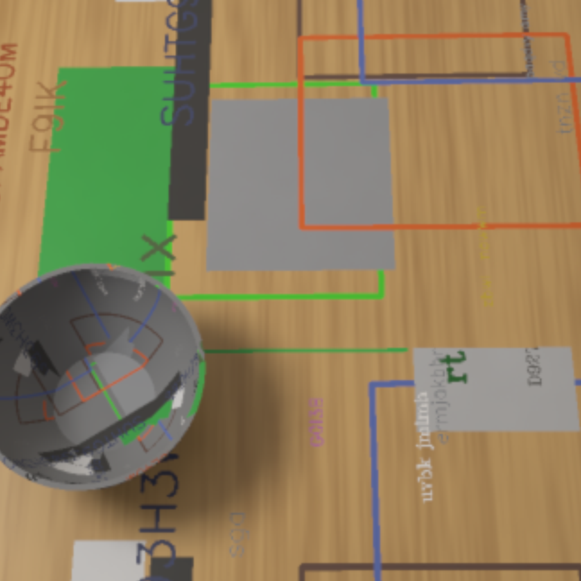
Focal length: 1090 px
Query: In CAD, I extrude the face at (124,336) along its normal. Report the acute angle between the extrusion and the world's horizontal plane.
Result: Roughly 38 degrees.
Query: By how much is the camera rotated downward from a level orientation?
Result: Roughly 68 degrees.
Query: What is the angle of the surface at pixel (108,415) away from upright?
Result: Roughly 90 degrees.
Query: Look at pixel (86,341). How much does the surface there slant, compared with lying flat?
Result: Roughly 51 degrees.
